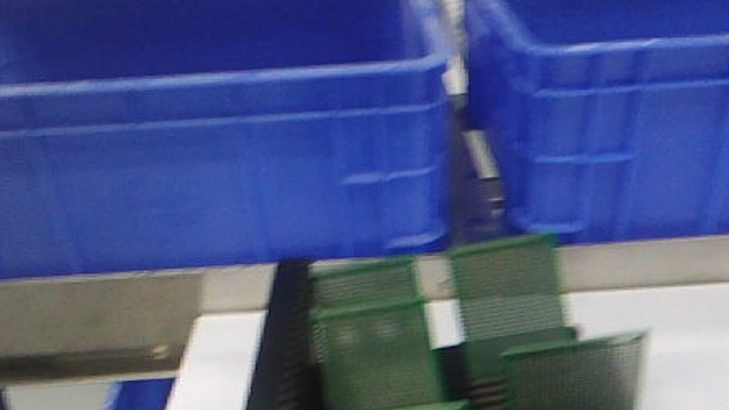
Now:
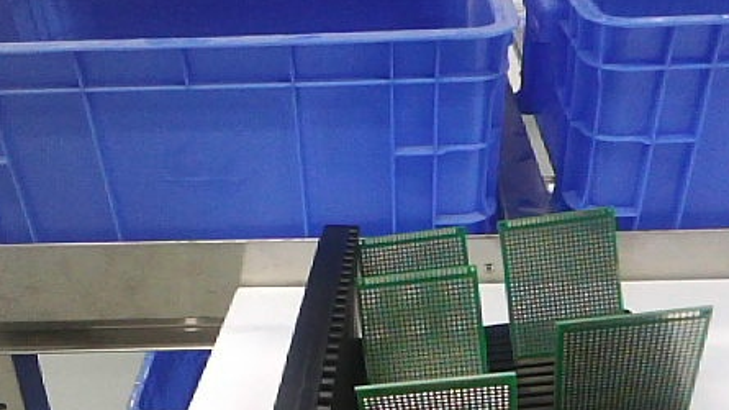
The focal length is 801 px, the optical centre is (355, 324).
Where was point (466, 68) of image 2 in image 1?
[406, 98]
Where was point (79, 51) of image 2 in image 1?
[25, 96]
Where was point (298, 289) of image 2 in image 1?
[257, 315]
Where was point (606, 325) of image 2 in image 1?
[552, 352]
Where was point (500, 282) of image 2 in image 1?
[453, 301]
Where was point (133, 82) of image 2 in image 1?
[83, 122]
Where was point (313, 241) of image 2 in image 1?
[270, 269]
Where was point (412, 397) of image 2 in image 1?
out of view
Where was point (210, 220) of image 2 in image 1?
[167, 252]
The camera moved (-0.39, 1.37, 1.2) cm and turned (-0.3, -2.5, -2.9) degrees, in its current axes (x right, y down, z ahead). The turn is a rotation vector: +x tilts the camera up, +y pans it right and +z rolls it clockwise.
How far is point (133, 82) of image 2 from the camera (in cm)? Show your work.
In image 1: (83, 122)
Lens distortion: small
Corrected for the turn = (83, 122) rotated by (0.3, 2.5, 2.9) degrees = (132, 108)
Shift in y = 108 - 82 = 26 px
Pixels from centre = 108 - 324 = -216 px
Depth = (focal length · move down - pixels from centre · move ahead) / shift = (801 · 1.37 - (-216) · 1.2) / 26 = (1097.37 - (-259.2)) / 26 = 1356.57 / 26 = 52.2 cm
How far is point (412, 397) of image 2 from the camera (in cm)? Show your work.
In image 1: out of view, so can't triangulate
Estimated depth ≈ 30.7 cm
